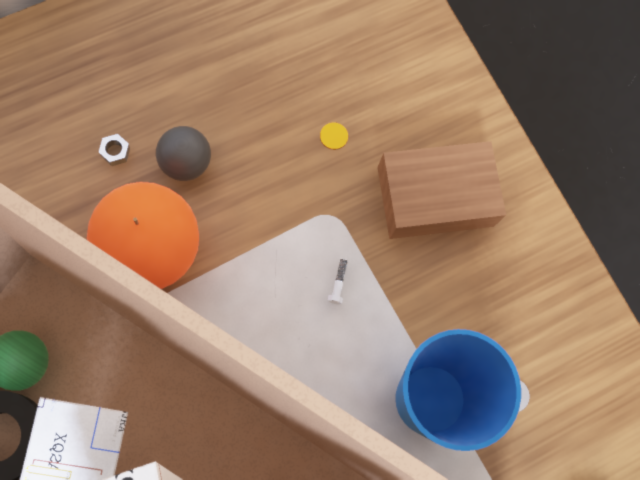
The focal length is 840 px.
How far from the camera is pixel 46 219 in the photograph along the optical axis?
0.38 metres

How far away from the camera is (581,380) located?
61.0 cm

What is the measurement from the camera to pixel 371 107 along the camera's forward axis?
2.136 feet

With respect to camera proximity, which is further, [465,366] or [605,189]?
[605,189]

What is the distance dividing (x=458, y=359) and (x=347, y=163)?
0.17 meters

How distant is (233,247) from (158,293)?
236 mm

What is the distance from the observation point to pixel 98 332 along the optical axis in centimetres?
58.7

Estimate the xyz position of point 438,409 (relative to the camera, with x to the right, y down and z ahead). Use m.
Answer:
(0.084, 0.120, 0.591)

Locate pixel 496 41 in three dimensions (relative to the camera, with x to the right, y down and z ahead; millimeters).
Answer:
(304, -342, 1444)

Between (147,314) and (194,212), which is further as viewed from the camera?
(194,212)

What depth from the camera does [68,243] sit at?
1.253 feet

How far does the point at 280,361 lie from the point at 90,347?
13.3cm

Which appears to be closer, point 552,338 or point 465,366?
point 465,366

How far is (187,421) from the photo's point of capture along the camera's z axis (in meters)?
0.58

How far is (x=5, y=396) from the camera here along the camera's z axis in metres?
0.55

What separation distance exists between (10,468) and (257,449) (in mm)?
161

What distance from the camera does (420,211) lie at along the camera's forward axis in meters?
0.60

